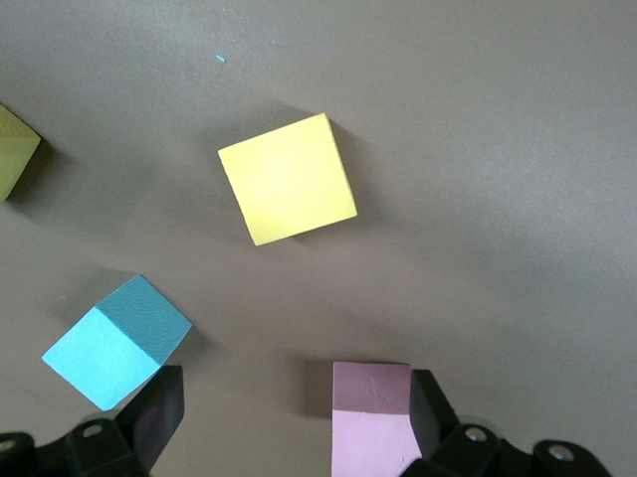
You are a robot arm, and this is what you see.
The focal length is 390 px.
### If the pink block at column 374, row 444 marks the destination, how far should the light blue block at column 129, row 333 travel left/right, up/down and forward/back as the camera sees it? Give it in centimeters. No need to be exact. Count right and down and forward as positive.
(17, 8, 1)

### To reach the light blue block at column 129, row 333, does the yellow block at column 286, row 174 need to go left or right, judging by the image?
left

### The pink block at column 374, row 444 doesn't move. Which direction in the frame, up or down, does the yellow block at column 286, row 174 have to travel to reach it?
down

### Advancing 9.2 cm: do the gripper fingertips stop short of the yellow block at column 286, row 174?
no

